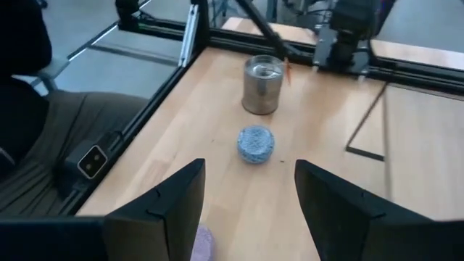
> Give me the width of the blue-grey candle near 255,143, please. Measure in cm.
6 cm
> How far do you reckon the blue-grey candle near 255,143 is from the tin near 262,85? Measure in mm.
112 mm
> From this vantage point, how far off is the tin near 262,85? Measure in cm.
43 cm
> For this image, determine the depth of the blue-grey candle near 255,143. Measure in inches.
15 in
